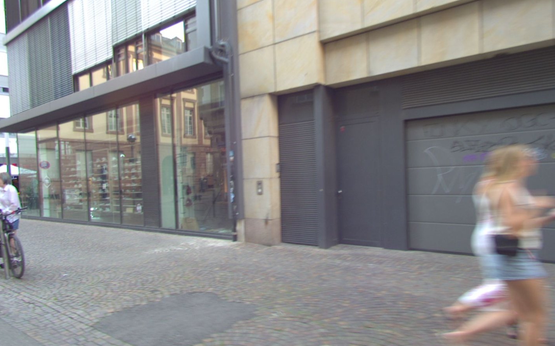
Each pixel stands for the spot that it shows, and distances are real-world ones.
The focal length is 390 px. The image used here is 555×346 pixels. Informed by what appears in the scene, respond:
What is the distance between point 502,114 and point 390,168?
6.22ft

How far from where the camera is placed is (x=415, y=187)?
280 inches

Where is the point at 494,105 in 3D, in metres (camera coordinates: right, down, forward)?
(3.33, -1.00, 6.25)

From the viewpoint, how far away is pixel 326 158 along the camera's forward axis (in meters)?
7.56

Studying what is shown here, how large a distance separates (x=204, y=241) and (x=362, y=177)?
12.6ft

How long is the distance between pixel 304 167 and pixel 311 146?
43 cm

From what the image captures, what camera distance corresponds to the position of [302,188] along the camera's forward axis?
26.3 feet

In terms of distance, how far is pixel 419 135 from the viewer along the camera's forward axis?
7.02m

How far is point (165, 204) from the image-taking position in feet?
34.8

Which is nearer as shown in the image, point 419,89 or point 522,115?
point 522,115

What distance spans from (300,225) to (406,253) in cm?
212

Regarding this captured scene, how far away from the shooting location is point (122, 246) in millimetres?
8765

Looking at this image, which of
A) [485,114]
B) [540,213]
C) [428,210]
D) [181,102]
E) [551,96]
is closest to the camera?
[540,213]

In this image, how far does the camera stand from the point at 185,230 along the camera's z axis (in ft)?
32.6

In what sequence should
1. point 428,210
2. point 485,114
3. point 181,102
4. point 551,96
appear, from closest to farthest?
point 551,96 → point 485,114 → point 428,210 → point 181,102

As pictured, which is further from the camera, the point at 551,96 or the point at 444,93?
the point at 444,93

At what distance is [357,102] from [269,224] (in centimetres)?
295

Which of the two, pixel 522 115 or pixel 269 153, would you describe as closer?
pixel 522 115

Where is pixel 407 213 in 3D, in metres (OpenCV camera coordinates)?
(2.31, 0.70, 7.10)

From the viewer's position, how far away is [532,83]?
5.96 meters

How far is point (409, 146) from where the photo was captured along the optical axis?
7.13 metres

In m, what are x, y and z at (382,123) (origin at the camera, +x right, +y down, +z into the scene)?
(1.92, -0.89, 7.33)

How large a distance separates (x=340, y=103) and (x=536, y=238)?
5.19 m
